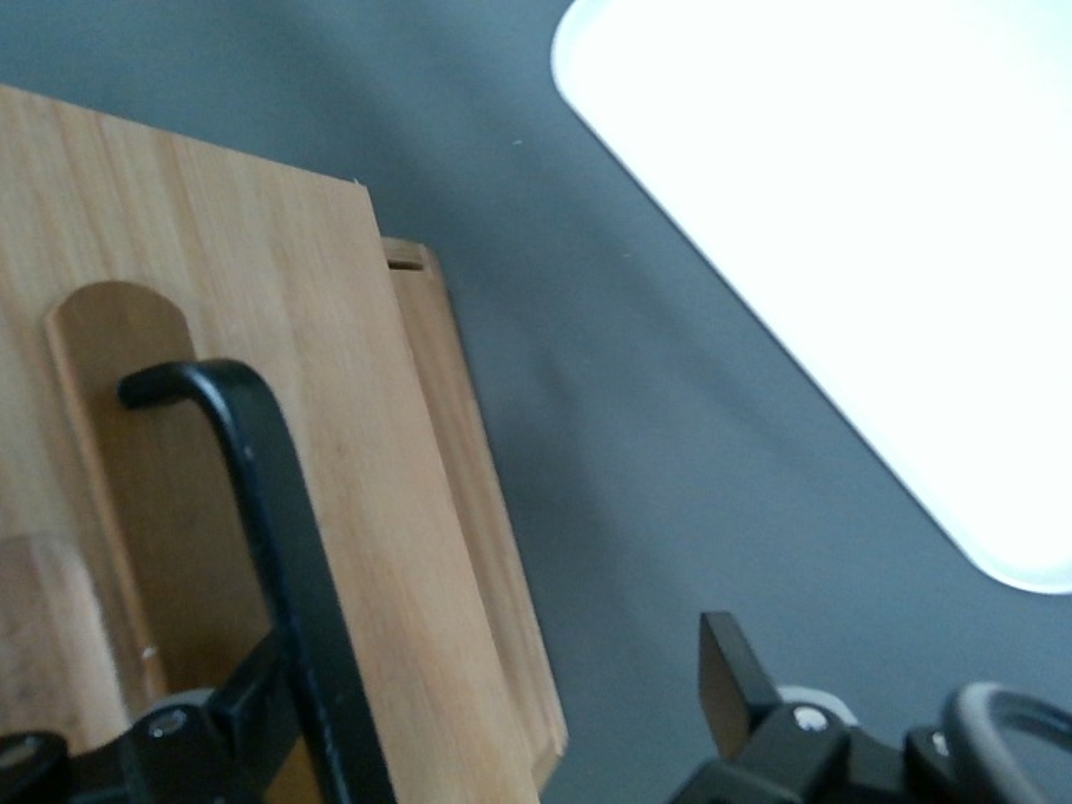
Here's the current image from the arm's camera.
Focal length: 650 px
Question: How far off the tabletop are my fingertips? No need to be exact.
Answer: 23 centimeters

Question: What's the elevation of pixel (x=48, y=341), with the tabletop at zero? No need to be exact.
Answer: 28 centimeters

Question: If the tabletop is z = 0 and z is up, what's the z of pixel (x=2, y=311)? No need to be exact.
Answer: 29 centimeters

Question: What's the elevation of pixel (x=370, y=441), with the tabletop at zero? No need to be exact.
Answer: 20 centimeters

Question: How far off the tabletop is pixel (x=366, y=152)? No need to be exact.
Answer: 0 centimeters

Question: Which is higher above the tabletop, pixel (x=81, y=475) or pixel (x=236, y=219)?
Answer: pixel (x=81, y=475)

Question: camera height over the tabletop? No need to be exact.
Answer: 36 centimeters

